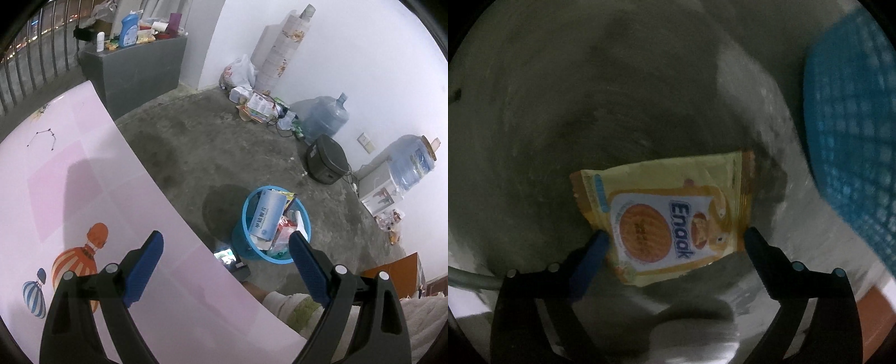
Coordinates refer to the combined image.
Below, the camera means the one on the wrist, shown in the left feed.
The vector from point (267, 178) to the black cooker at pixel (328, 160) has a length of 373 mm.
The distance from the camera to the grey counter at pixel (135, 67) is 604 mm.
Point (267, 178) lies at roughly 856 mm from the camera.
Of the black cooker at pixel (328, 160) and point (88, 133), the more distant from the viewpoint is the black cooker at pixel (328, 160).
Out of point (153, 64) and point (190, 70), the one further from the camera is point (190, 70).
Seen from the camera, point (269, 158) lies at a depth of 933 mm.
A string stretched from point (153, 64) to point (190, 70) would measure 350 mm.
